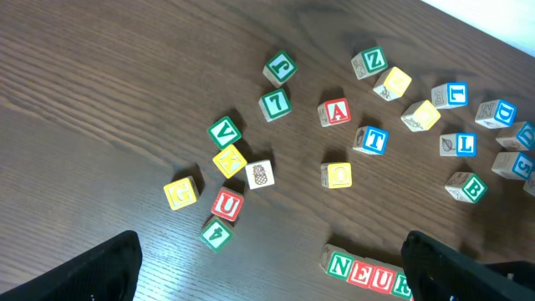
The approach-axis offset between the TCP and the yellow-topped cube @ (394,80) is 11.2in.
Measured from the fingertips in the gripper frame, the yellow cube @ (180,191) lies 4.0in to the left, 4.2in down and 7.4in forward.
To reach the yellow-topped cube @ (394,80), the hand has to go right.
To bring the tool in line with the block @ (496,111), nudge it right.
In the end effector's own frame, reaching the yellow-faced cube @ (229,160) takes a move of 1.8in to the left, 3.1in down and 8.3in forward.
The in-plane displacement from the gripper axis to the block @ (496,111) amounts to 12.2in to the right and 1.6in down.
